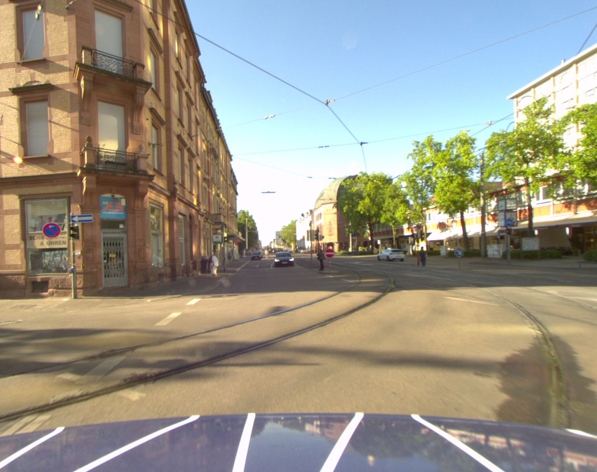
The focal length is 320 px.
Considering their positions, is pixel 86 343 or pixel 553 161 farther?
pixel 553 161

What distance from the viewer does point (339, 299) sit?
16.1 meters

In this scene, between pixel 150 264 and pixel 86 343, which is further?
pixel 150 264

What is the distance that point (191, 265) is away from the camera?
19.6 meters

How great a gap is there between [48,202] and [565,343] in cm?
1678

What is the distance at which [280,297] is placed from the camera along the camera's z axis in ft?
58.7

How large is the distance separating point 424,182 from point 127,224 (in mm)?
48639

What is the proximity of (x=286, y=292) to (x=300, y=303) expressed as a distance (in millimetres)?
4928

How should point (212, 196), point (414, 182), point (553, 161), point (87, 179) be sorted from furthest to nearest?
1. point (414, 182)
2. point (553, 161)
3. point (212, 196)
4. point (87, 179)

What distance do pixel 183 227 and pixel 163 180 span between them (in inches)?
161

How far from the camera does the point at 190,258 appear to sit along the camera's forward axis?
1974 cm

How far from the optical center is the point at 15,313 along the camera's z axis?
9.71 m

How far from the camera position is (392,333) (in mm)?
9238

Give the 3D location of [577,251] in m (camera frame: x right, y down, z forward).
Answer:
(26.03, 1.66, 34.87)

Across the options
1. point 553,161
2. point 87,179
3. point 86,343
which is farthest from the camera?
point 553,161

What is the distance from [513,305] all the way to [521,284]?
36.9 ft

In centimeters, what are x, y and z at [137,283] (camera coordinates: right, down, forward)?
(-693, 203, 1262)

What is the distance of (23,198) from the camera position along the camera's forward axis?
1139cm

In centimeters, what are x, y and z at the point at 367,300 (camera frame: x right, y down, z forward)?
(312, 310, 1568)

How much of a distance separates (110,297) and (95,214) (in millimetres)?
3415

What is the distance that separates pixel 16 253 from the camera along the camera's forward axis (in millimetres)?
11338

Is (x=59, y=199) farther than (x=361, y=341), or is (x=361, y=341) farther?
(x=59, y=199)

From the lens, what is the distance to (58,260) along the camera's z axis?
1135 cm
